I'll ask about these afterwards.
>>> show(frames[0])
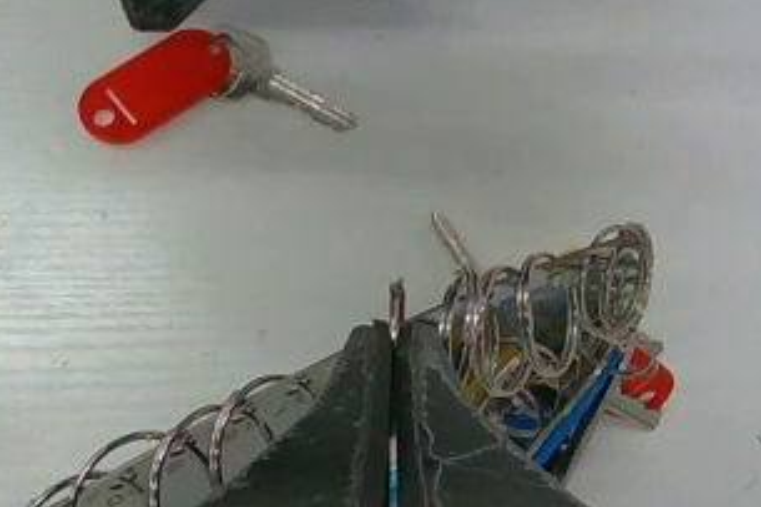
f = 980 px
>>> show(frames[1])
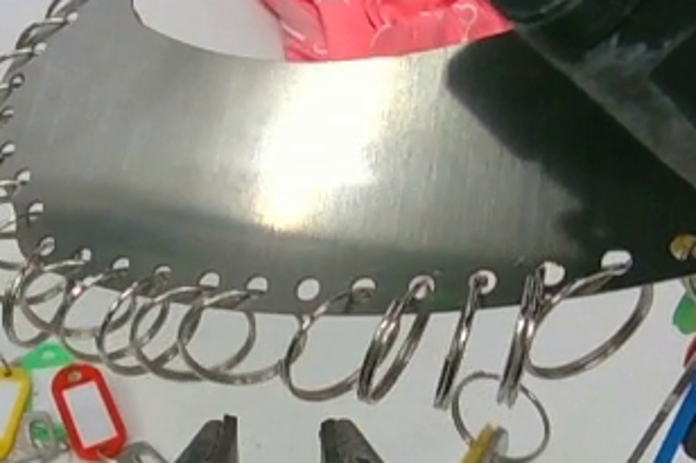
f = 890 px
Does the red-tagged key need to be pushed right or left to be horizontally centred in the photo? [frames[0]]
right
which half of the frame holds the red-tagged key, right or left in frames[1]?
left
